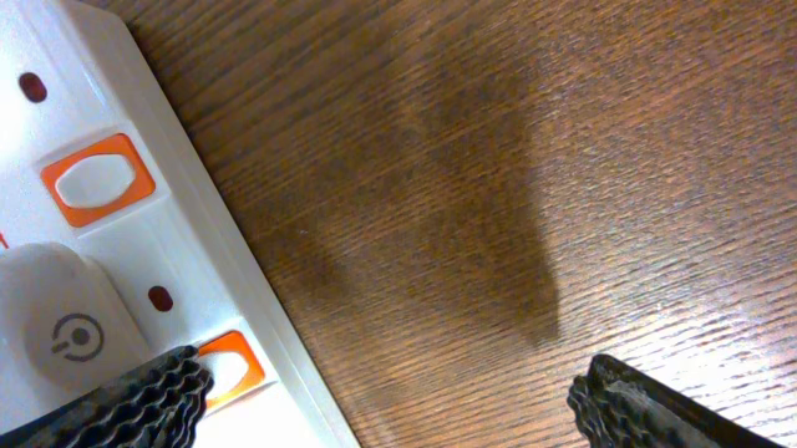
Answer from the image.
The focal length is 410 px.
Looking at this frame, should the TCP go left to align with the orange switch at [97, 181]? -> yes
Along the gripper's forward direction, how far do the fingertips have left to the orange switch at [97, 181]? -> 0.017 meters
